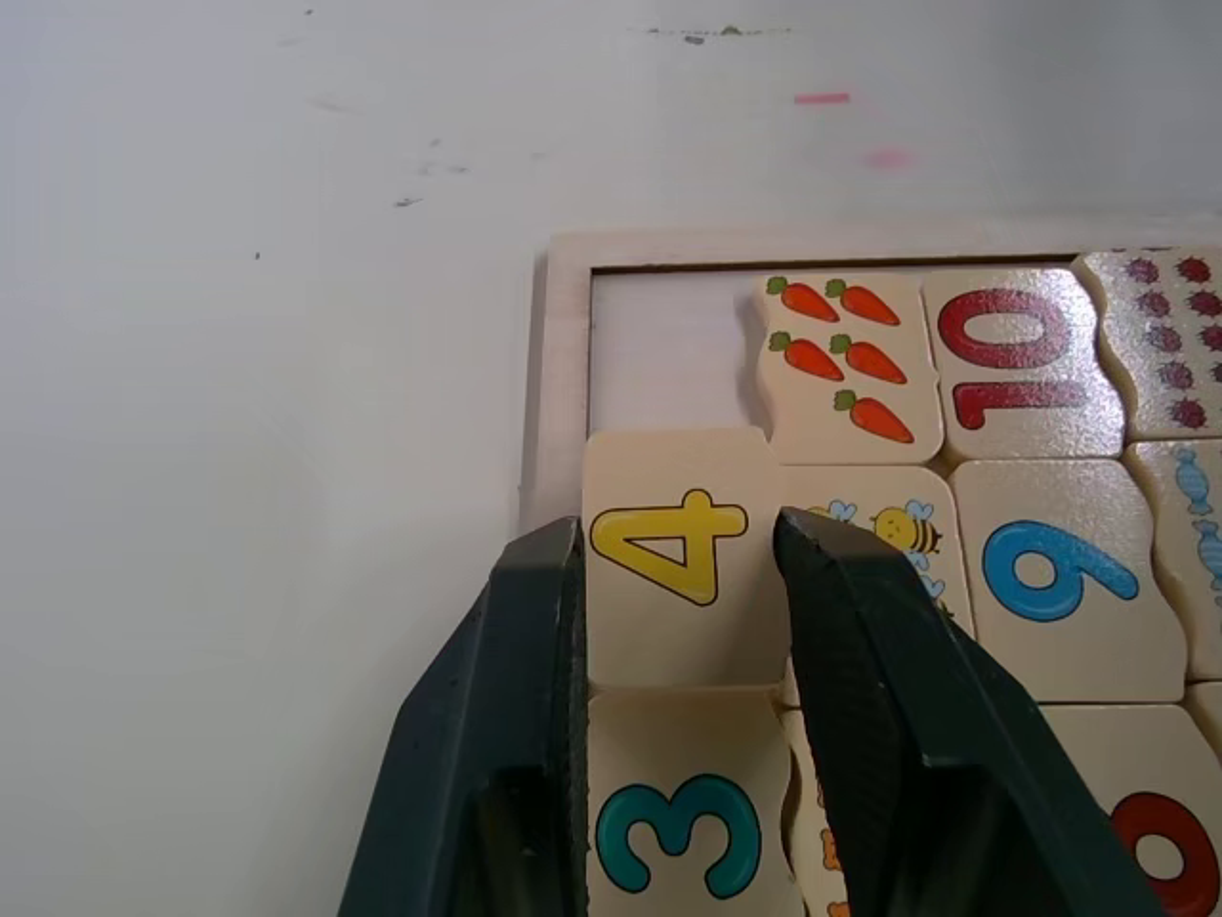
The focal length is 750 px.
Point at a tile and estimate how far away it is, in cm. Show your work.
Pixel: (1072, 612)
Edges: (1050, 462), (1091, 699)
Span in pixels = √((1091 − 1050)² + (699 − 462)²) = 241 px
True span ≈ 3.5 cm
Distance from the camera = focal length × true span / span in pixels = 750 × 3.5 / 241 = 10.9 cm
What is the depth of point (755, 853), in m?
0.097
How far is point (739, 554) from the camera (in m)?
0.097
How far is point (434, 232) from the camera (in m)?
0.145
